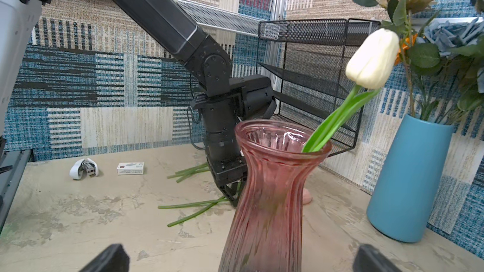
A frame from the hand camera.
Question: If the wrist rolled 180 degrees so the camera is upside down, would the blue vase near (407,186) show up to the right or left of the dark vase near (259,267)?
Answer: left

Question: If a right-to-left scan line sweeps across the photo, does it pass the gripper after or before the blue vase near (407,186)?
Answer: after

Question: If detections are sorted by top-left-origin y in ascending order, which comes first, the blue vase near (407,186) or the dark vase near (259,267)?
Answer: the blue vase

